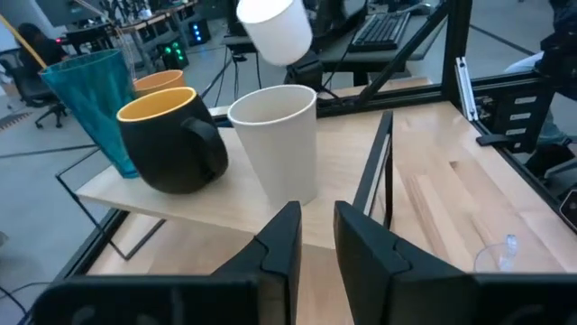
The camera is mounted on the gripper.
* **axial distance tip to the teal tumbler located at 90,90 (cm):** 25.1
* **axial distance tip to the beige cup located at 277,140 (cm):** 14.0
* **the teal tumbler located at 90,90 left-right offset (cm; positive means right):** -24.6
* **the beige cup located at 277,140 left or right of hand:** left
